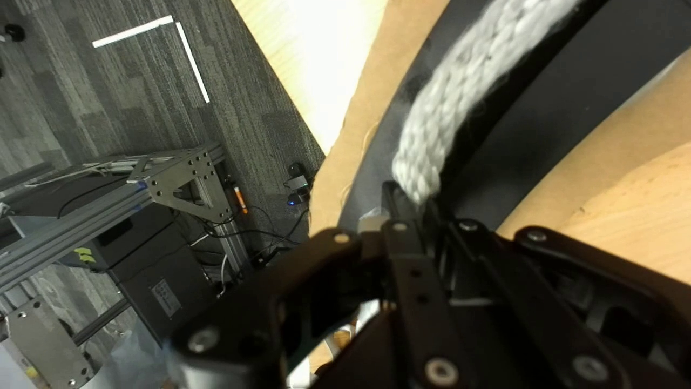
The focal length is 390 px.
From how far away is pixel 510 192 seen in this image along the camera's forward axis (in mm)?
157

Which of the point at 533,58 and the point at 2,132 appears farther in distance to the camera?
the point at 2,132

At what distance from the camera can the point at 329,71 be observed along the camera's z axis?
0.235 meters

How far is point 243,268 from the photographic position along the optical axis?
1.669m

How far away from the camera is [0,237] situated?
4.406 feet

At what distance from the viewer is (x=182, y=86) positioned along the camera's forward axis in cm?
141.9

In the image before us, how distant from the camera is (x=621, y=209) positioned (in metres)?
0.200

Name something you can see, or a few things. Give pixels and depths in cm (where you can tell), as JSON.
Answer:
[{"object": "skate", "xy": [583, 80], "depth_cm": 13.4}, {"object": "rope", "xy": [469, 71]}]

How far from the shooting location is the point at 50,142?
6.293ft

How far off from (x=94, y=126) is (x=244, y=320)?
198.7 cm

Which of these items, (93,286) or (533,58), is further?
(93,286)

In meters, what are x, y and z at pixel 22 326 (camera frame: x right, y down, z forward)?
(-0.869, 0.360, 1.049)

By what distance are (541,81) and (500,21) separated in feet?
0.083

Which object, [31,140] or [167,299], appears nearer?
[167,299]

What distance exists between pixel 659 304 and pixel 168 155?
158.9 cm

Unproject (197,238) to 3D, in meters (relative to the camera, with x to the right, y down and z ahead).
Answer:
(-0.643, 0.204, 1.679)

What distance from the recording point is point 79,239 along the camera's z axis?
44.02 inches

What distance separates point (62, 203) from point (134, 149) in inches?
17.88
